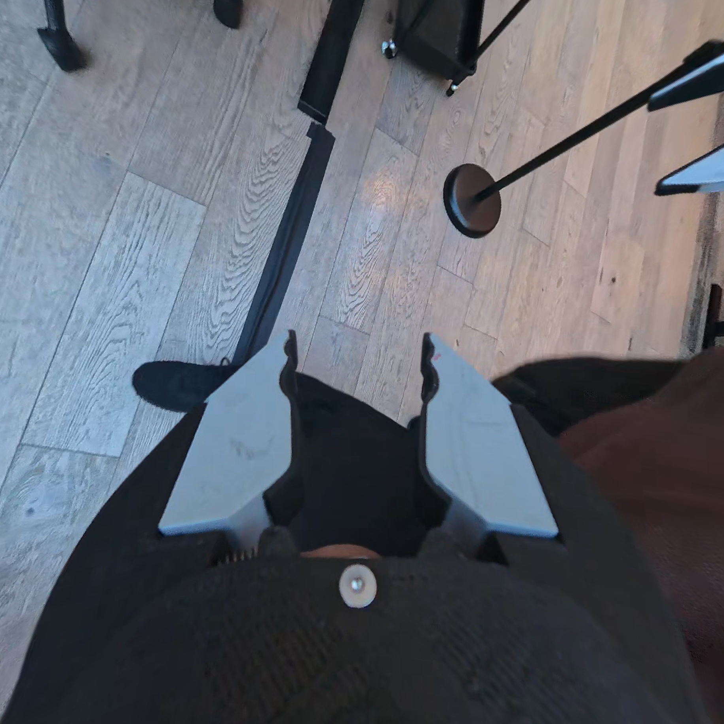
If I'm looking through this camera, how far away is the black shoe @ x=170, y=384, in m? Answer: 0.686m
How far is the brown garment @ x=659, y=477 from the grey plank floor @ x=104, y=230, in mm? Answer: 918mm
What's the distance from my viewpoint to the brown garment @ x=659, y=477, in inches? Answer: 5.0in
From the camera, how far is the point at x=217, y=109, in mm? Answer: 769mm
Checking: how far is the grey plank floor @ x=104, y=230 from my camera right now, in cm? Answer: 67.3cm
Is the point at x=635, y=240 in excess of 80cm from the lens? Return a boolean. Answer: True
